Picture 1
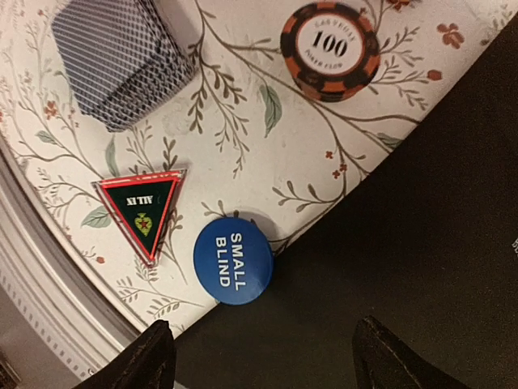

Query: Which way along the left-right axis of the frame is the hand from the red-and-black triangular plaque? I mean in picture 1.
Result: right
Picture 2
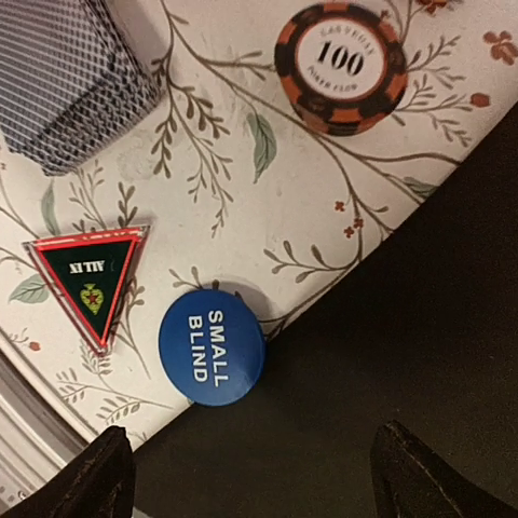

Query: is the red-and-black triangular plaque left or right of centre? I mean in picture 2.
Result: left
